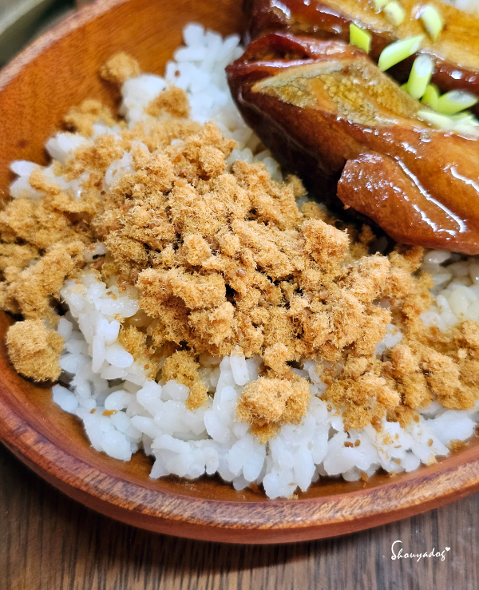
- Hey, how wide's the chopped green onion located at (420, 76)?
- The chopped green onion located at (420, 76): about 0.2 in.
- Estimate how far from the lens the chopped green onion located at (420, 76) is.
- The chopped green onion located at (420, 76) sits about 5.5 in away.
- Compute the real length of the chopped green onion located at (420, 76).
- Estimated 0.4 in.
